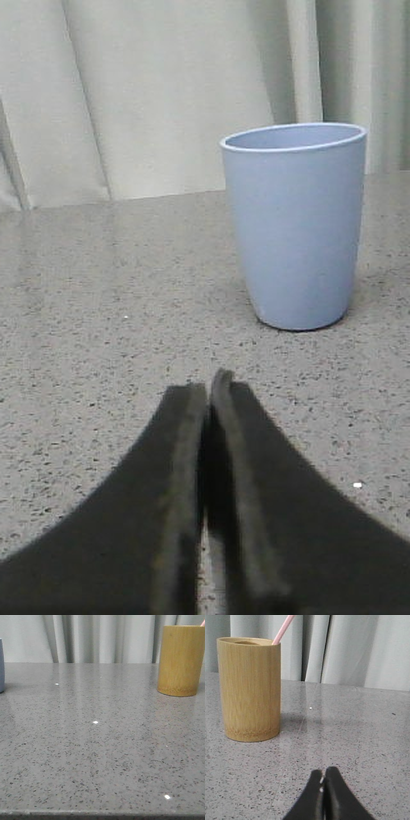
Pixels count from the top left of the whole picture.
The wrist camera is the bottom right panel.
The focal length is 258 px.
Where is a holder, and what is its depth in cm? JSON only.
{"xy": [249, 689], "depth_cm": 31.9}
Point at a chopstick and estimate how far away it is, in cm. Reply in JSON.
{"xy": [289, 621], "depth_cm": 32.5}
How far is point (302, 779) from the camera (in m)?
0.28
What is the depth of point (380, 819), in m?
0.23
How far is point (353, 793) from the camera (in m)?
0.27
